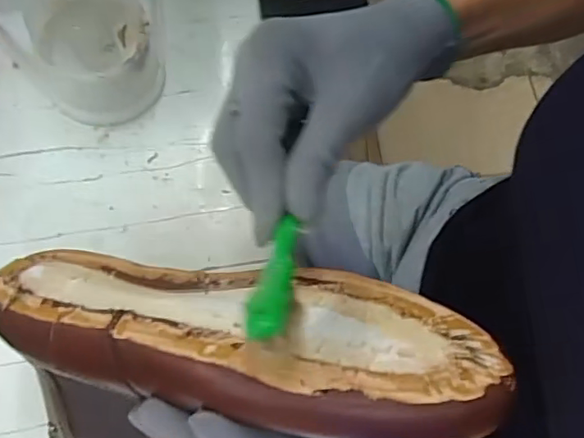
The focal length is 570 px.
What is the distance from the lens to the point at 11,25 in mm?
433

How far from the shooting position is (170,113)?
46.4cm

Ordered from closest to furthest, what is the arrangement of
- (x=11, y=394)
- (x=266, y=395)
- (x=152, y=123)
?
(x=266, y=395), (x=11, y=394), (x=152, y=123)

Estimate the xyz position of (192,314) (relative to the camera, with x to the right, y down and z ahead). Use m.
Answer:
(-0.044, 0.042, 0.249)

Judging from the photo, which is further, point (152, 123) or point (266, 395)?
point (152, 123)

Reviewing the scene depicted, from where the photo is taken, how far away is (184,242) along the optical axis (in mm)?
425

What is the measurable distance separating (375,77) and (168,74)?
0.267 metres

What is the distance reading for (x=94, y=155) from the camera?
44.8 cm

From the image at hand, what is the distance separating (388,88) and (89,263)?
0.182 m

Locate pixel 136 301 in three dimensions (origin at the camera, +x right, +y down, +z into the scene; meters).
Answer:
(-0.074, 0.039, 0.268)

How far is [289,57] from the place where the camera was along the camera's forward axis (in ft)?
0.811

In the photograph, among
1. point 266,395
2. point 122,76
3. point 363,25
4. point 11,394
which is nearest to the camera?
point 266,395

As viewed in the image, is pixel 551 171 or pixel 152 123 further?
pixel 152 123

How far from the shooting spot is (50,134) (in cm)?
45.0

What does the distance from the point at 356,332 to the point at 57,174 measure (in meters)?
0.301

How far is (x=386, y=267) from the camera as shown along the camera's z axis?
513 millimetres

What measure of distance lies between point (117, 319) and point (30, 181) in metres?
0.229

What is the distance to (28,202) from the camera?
0.427 meters

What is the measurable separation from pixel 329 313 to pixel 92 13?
1.129 feet

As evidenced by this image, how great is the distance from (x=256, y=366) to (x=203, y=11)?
0.381 meters

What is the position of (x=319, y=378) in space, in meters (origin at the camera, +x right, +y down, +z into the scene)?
(0.010, 0.060, 0.214)

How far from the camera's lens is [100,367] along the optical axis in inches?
10.25
